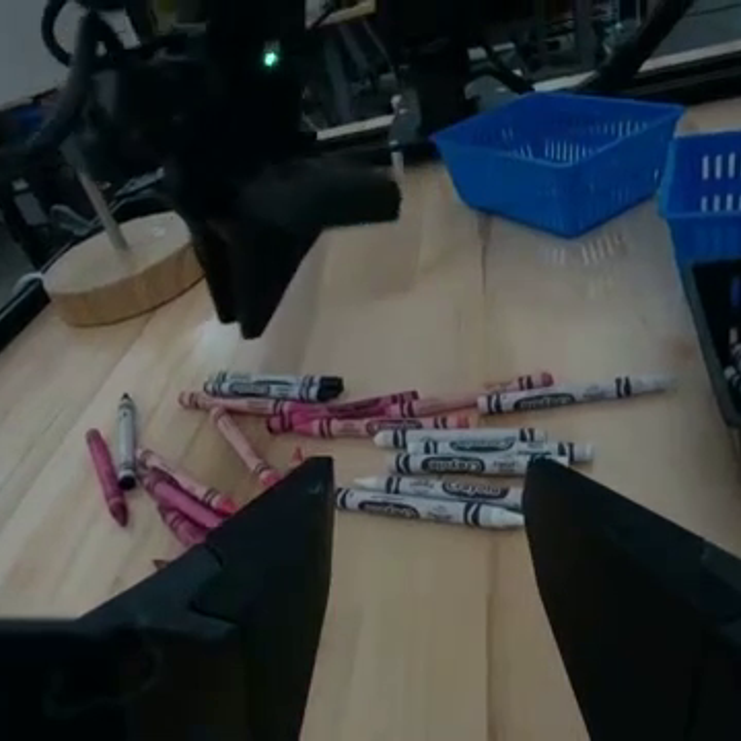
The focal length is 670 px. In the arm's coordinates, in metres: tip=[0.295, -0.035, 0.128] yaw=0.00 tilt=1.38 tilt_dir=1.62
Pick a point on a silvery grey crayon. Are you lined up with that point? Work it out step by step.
Silvery grey crayon: pixel (460, 513)
Where the gripper would land if it went straight down: below the image
Gap right in the image: about -0.001 m
Gap up in the image: about 0.122 m
Image right, in the arm's axes = (cos(yaw), sin(yaw)) = (cos(0.00), sin(0.00)) = (1.000, 0.000)
Image up, in the arm's axes = (-sin(yaw), cos(yaw)) = (0.000, 1.000)
Move = gap right * image right + gap up * image up = -0.001 * (1.000, 0.000) + 0.122 * (0.000, 1.000) = (-0.001, 0.122) m
Target = tip + move = (0.295, -0.035) + (-0.001, 0.122) = (0.294, 0.087) m
Length of the move = sqrt((-0.001)^2 + 0.122^2) = 0.122 m
Lined up (within 0.02 m)? 0.122 >= 0.02, so no
